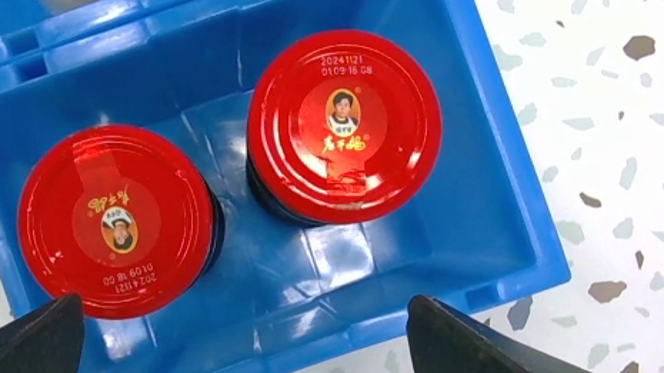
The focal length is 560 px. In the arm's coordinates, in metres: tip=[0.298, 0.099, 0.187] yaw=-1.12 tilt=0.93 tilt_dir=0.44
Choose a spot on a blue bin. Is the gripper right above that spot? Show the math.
Blue bin: at (293, 297)
Spot straight below the gripper: (243, 288)
Gap right in the image ≈ 0.029 m
Gap up in the image ≈ -0.005 m
Image right, in the arm's axes = (cos(yaw), sin(yaw)) = (cos(-1.12), sin(-1.12)) = (0.436, -0.900)
Image up, in the arm's axes = (-sin(yaw), cos(yaw)) = (0.900, 0.436)
Move = gap right × image right + gap up × image up = 0.029 × (0.436, -0.900) + (-0.005) × (0.900, 0.436) = (0.008, -0.028) m
Target = tip + move = (0.298, 0.099) + (0.008, -0.028) = (0.306, 0.071) m
Distance to move = √(0.008² + (-0.028)²) = 0.029 m
Lined up (within 0.02 m)? 0.029 ≥ 0.02, so no
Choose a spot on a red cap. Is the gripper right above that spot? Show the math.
Red cap: at (344, 122)
Spot straight below the gripper: (243, 288)
Gap right in the image ≈ 0.033 m
Gap up in the image ≈ 0.059 m
Image right, in the arm's axes = (cos(yaw), sin(yaw)) = (cos(-1.12), sin(-1.12)) = (0.436, -0.900)
Image up, in the arm's axes = (-sin(yaw), cos(yaw)) = (0.900, 0.436)
Move = gap right × image right + gap up × image up = 0.033 × (0.436, -0.900) + 0.059 × (0.900, 0.436) = (0.067, -0.004) m
Target = tip + move = (0.298, 0.099) + (0.067, -0.004) = (0.365, 0.095) m
Distance to move = √(0.067² + (-0.004)²) = 0.067 m
Lined up (within 0.02 m)? 0.067 ≥ 0.02, so no
